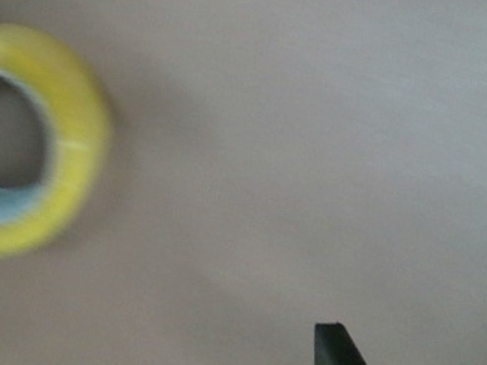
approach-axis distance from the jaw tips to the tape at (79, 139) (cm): 11.2
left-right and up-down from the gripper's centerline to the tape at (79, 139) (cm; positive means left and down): (+3.8, -4.0)
